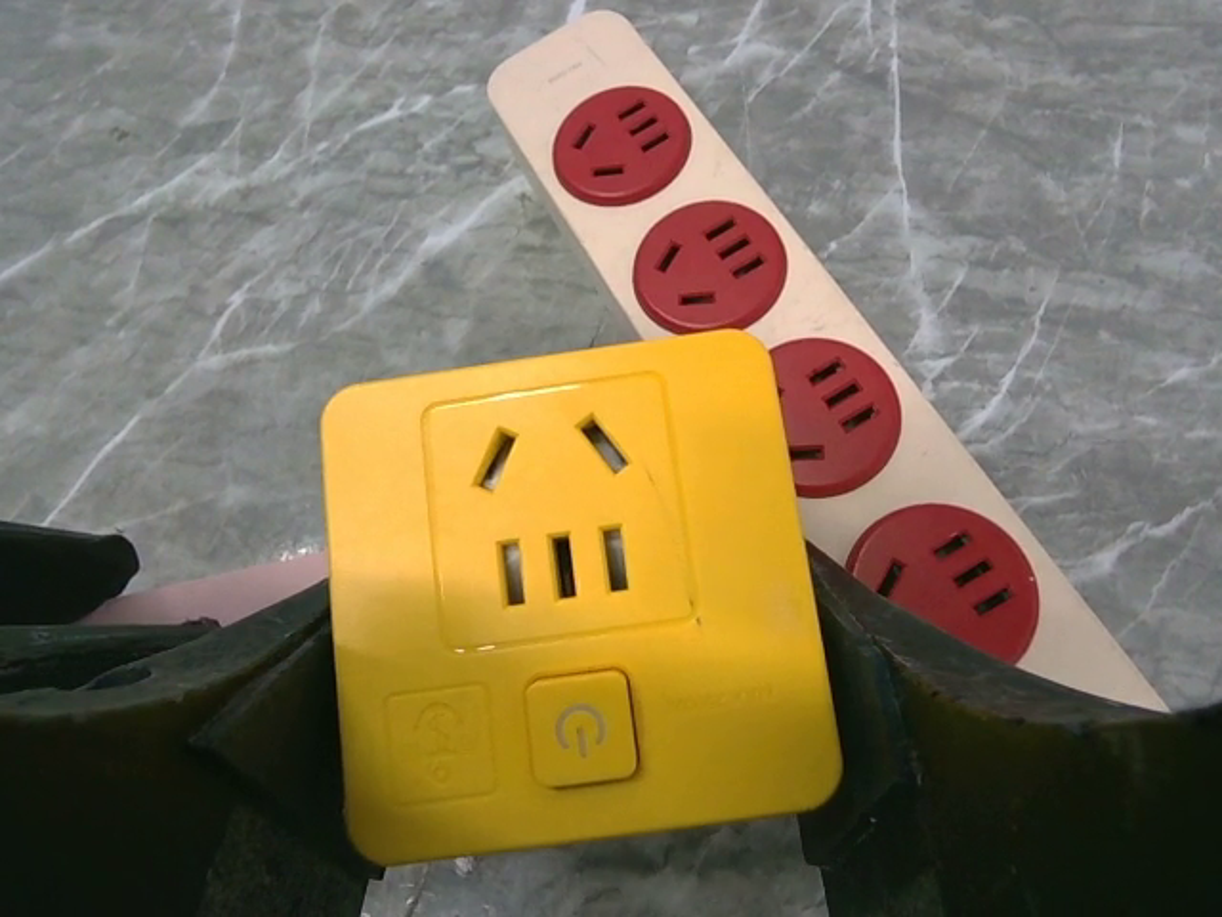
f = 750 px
If a second camera were placed far out along the first camera's view direction, facing back at it, which object would it see as closer, the yellow plug or the pink power strip?
(A) the yellow plug
(B) the pink power strip
B
Turn the image a quarter turn counterclockwise. Which of the yellow plug or the pink power strip would then be further left?
(A) the pink power strip
(B) the yellow plug
A
First claim: the pink power strip is nearer the camera than the yellow plug. Second claim: the yellow plug is nearer the camera than the pink power strip. Which is true, the first claim or the second claim?
(A) the second claim
(B) the first claim
A
